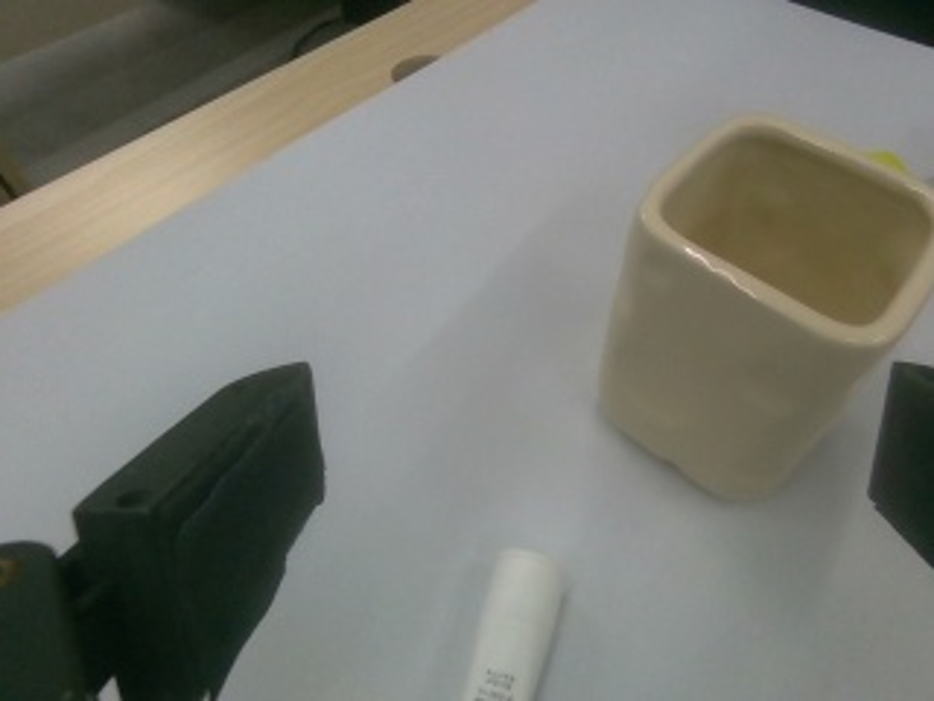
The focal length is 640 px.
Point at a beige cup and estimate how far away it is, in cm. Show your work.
Position in the image: (792, 240)
Edge pixels: (652, 449), (851, 150)
Size in the image = sqrt((851 - 652)^2 + (449 - 150)^2) = 359 px
Physical size ≈ 12.3 cm
Distance from the camera = focal length * physical size / size in the image = 640 * 12.3 / 359 = 21.9 cm
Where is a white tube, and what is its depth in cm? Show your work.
Position in the image: (529, 579)
Edge pixels: (484, 622), (549, 638)
Size in the image = sqrt((549 - 484)^2 + (638 - 622)^2) = 67 px
Physical size ≈ 2.1 cm
Distance from the camera = focal length * physical size / size in the image = 640 * 2.1 / 67 = 20.1 cm
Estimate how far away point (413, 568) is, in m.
0.225
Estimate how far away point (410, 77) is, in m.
0.413
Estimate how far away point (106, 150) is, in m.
1.401
